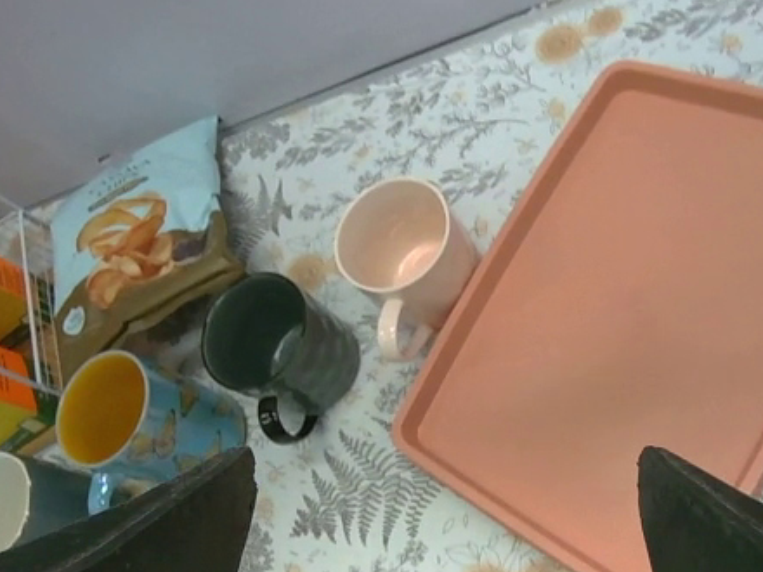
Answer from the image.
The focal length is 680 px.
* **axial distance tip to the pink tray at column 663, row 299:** 0.26 metres
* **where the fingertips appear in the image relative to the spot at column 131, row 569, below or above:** above
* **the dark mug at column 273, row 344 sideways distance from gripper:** 0.14 metres to the left
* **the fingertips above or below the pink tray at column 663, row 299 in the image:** below
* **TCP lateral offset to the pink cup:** 0.03 metres to the left
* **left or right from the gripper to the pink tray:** right
